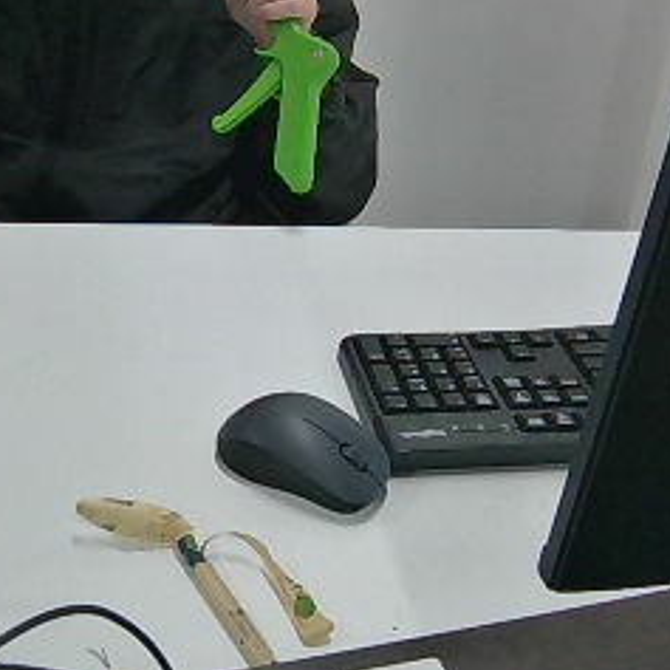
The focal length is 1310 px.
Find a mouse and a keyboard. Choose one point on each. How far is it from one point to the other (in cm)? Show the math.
Mouse: at (295, 442), depth ≈ 76.6 cm
Keyboard: at (450, 400), depth ≈ 83.1 cm
Gap in the image plane ≈ 10.4 cm
Depth gap = 83.1 − 76.6 = 6.5 cm
Straight-line distance = √(gap in the image plane² + depth gap²) = √(10.4² + 6.5²) = 12.3 cm
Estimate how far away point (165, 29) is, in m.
1.277
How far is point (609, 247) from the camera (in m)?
1.069
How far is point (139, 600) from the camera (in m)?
0.688
